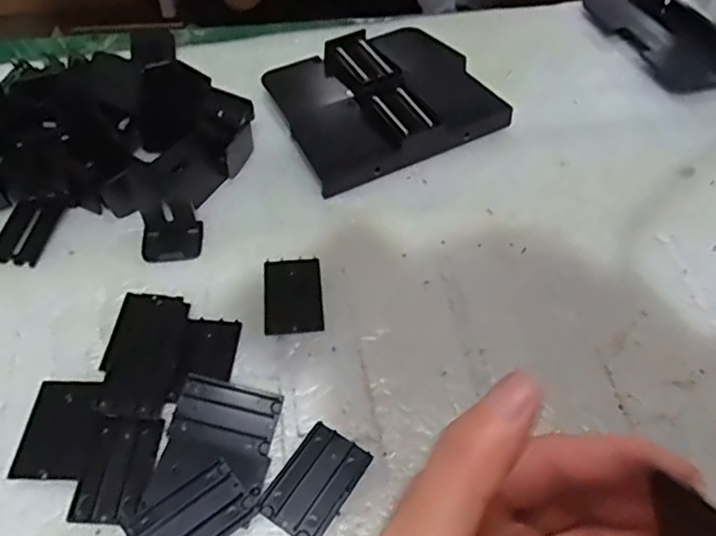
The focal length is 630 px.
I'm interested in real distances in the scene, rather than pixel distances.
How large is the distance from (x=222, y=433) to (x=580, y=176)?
1.028ft

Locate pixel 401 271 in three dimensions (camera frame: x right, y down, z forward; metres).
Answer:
(0.028, 0.002, 0.410)

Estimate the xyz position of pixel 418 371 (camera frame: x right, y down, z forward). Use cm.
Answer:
(3.5, 6.0, 36.4)

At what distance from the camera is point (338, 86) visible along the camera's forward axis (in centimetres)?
50.0

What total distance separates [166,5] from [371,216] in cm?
169.7

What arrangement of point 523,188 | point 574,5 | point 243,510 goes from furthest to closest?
point 574,5, point 523,188, point 243,510

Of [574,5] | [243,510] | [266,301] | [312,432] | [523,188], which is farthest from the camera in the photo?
[574,5]

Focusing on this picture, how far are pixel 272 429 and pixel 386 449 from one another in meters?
0.06

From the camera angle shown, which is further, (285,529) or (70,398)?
(70,398)

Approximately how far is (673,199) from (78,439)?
41.8 centimetres

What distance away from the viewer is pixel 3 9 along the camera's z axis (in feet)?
5.61

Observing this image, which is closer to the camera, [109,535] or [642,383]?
[109,535]

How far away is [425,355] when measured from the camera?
1.215 ft

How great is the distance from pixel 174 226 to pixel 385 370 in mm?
171

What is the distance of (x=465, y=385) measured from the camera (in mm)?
359

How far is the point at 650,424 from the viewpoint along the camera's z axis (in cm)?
35.0

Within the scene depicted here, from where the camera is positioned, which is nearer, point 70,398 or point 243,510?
point 243,510

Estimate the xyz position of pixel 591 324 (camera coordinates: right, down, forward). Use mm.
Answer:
(144, 35, 388)

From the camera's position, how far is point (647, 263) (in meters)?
0.42

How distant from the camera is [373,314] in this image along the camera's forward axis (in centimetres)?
38.9

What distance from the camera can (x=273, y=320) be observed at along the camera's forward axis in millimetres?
384

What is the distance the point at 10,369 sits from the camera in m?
0.36

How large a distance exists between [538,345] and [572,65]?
0.30 metres
